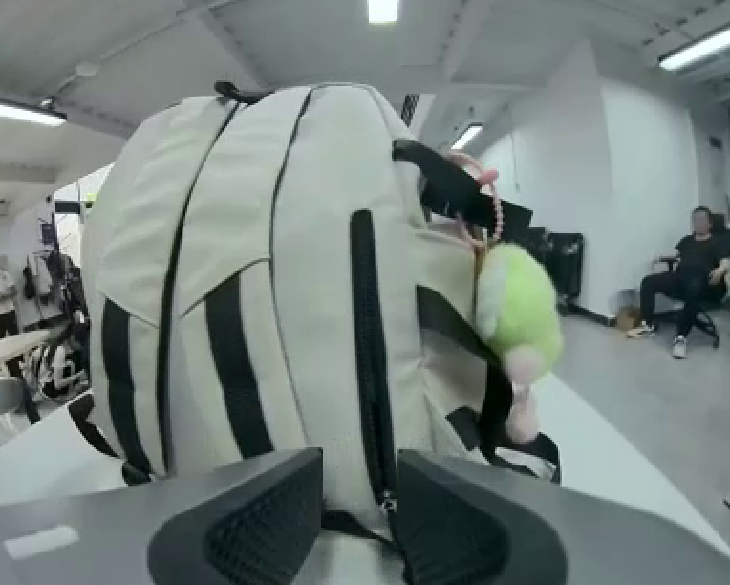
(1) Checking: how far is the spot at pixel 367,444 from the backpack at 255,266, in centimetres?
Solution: It's about 11.8 cm.
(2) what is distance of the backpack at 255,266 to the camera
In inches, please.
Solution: The depth is 6.1 in.
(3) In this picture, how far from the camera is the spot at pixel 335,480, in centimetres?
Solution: Maybe 14.2 cm.
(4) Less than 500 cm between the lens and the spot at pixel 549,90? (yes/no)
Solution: Yes.
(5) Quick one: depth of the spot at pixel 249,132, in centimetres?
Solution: I'd estimate 21.7 cm.
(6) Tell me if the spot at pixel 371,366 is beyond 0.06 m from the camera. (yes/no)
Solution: Yes.
